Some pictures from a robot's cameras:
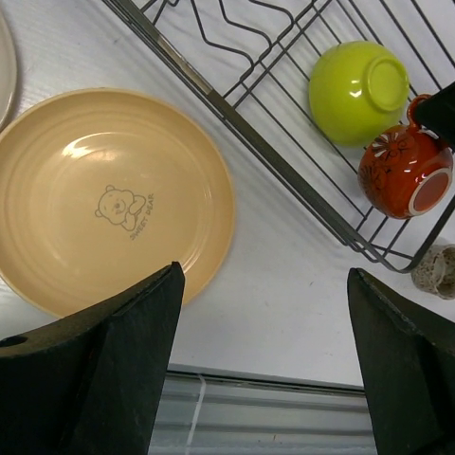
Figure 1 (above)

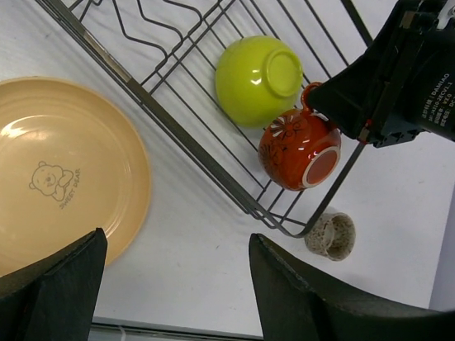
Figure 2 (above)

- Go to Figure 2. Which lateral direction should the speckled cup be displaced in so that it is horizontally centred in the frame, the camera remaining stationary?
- Left.
